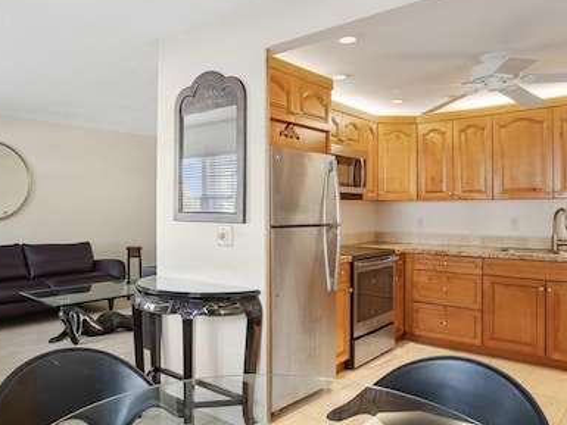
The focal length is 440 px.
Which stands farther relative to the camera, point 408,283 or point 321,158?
point 408,283

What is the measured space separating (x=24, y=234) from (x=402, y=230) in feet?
15.4

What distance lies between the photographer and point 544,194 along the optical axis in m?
4.22

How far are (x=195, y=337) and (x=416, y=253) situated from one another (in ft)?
8.12

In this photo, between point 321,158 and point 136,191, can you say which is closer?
point 321,158

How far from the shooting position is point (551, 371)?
3.77 m

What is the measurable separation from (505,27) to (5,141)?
211 inches

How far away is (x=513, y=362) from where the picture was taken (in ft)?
13.0

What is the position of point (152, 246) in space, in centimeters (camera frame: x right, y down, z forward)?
(-214, 55, 699)

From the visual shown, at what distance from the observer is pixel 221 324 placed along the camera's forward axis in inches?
105

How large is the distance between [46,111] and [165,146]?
3111mm

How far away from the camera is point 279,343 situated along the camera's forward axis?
265cm

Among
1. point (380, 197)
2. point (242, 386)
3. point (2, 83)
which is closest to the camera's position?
point (242, 386)

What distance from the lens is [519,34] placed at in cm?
284

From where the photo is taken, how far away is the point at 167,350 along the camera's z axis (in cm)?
290

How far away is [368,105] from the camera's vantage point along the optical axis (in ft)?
14.6

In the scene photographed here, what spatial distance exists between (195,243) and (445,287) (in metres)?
2.56

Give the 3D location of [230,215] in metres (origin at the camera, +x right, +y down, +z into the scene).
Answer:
(-0.32, 0.02, 2.62)

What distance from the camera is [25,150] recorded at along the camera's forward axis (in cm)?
541

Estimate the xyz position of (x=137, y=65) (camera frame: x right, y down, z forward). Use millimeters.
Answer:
(-1195, -1197, 3528)

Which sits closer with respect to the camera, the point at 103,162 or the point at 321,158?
the point at 321,158

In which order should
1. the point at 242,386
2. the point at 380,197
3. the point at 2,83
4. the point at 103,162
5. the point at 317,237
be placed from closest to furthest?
the point at 242,386 → the point at 317,237 → the point at 2,83 → the point at 380,197 → the point at 103,162

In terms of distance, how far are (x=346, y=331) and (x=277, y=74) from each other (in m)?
2.04
